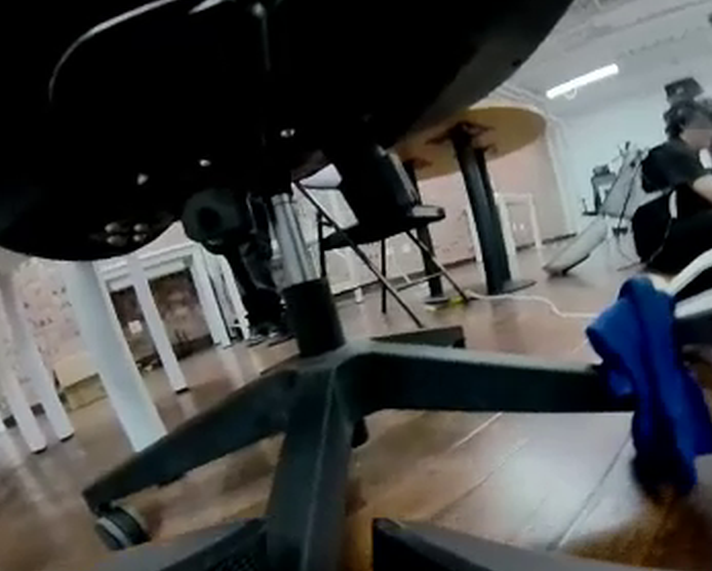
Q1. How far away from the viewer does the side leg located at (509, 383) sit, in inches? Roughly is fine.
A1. 9 in

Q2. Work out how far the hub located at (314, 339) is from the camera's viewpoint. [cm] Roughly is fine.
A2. 29 cm

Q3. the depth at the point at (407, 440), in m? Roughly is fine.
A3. 0.38 m

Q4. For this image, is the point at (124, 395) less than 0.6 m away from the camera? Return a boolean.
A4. true

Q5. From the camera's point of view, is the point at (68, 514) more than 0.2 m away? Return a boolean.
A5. true

